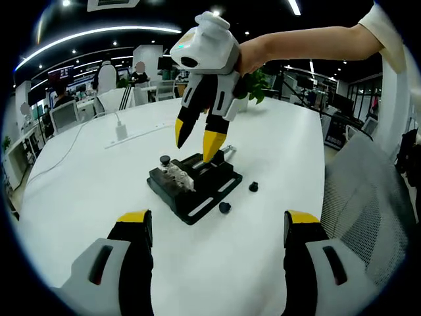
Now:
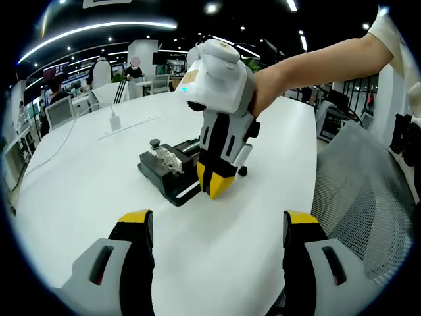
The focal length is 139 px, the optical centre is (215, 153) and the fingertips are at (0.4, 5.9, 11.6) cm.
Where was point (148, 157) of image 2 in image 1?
[159, 174]
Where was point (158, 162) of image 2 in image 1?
[169, 180]
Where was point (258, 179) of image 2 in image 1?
[265, 189]
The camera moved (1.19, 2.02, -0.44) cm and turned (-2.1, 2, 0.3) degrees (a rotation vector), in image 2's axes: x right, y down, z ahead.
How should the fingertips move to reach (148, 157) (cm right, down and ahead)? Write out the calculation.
Same point in image 1: (159, 174)
Lens distortion: too large to triangulate
Estimated depth ≈ 21.5 cm
Right of the camera ≈ -11.2 cm
Down from the camera ≈ 0.7 cm
Offset = (right, down, depth) - fingertips = (-11.2, 0.7, 21.5) - (0.4, 5.9, 11.6) = (-11.6, -5.2, 9.9) cm
Would the fingertips close on that exact spot? no
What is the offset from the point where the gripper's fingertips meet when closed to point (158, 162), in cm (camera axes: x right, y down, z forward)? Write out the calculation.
Same point in image 1: (169, 180)
Lens distortion: too large to triangulate
Estimated depth ≈ 20.6 cm
Right of the camera ≈ -8.9 cm
Down from the camera ≈ 1.4 cm
Offset = (right, down, depth) - fingertips = (-8.9, 1.4, 20.6) - (0.4, 5.9, 11.6) = (-9.3, -4.5, 9.0) cm
Would the fingertips close on that exact spot? no
